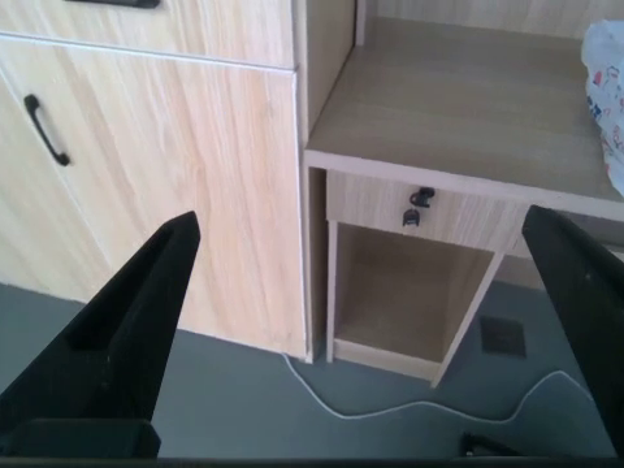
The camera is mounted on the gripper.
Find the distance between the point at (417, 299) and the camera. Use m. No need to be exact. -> 1.00 m
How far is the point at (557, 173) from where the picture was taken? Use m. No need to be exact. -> 0.52 m
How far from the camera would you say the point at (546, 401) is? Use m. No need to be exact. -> 0.95 m
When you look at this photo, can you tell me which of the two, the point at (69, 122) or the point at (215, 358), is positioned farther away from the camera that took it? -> the point at (215, 358)
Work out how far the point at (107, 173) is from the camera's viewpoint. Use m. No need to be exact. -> 0.67 m
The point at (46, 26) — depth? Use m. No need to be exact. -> 0.51 m
